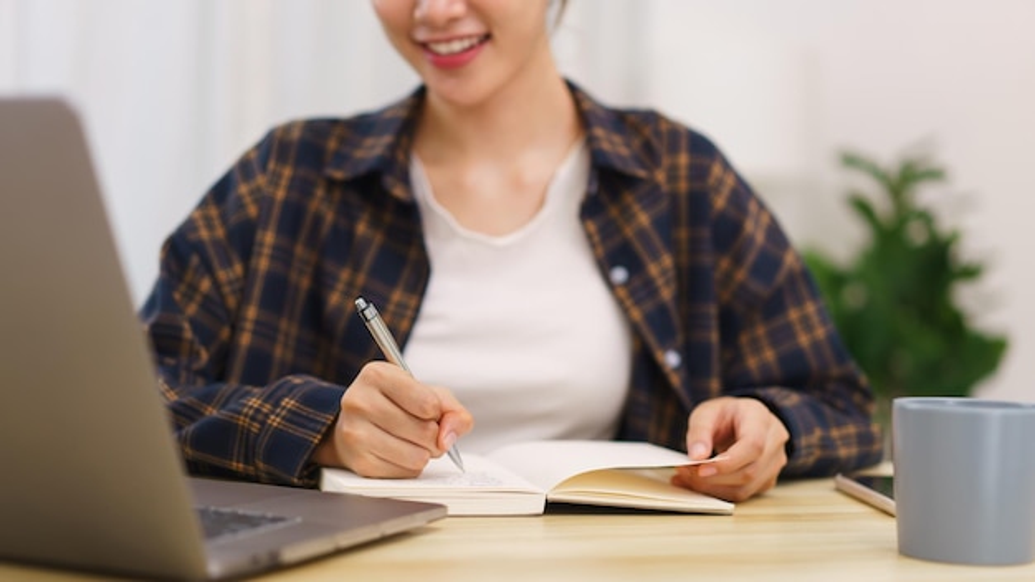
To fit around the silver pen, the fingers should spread 0.01 metres.
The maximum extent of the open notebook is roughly 0.27 metres.
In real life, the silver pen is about 0.13 metres long.
